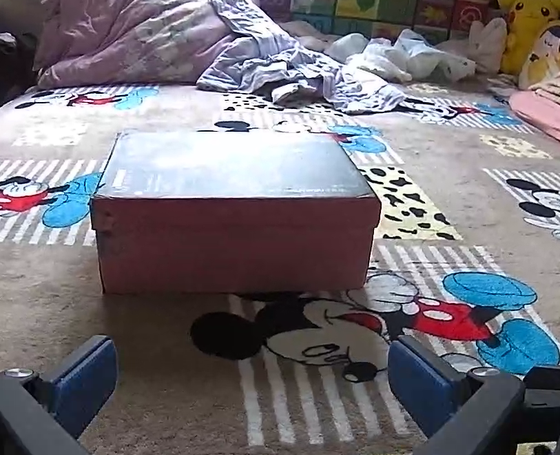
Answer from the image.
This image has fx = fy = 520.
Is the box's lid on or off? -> The lid is on, so the box is closed.
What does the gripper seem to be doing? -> Possibly approaching the box
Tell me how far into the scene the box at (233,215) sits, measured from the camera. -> 48.9 cm
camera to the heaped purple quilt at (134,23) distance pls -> 136.2 cm
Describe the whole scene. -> A reddish box with a shiny top sits on a surface covered in cloth printed with cartoon mouse characters, stripes and spots. Behind it are rumpled fabrics, whitish plastic bags and yellow plush toys. Two gripper fingers with blue pads reach in from the bottom corners.
